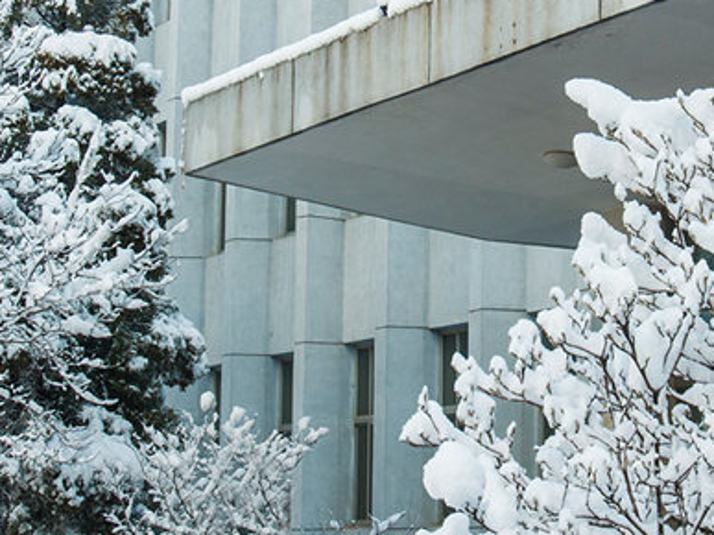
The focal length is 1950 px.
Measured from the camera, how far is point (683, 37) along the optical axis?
10.9m

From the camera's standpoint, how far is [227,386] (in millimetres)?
25754

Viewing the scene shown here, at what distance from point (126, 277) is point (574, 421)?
1210cm

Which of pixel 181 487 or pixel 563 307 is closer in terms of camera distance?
pixel 563 307

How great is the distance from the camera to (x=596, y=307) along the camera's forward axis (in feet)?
19.1

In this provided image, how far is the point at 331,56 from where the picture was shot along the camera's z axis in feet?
43.2

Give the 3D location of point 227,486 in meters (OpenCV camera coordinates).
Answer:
(-1.25, 2.13, 19.50)

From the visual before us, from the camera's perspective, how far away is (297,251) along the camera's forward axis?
2431 cm

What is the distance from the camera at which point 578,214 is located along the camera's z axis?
51.5 feet

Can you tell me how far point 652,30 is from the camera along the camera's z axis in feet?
35.2

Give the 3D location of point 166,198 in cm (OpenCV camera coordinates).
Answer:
(-200, -74, 2087)

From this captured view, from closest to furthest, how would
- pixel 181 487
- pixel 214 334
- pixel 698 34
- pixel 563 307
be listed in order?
pixel 563 307, pixel 698 34, pixel 181 487, pixel 214 334

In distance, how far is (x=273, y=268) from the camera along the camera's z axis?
84.6 feet

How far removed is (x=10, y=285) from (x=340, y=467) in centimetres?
703

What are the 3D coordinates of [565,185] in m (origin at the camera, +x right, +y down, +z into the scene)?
(1.58, -0.62, 14.74)

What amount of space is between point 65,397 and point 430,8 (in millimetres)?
9405

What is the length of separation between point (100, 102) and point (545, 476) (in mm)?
14932

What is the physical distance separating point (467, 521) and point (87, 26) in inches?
637

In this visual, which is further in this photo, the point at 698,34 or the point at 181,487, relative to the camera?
the point at 181,487

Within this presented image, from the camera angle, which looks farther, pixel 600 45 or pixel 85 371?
pixel 85 371

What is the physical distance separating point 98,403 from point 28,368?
790 millimetres

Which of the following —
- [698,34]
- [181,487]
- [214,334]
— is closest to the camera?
[698,34]

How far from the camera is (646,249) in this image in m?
6.15
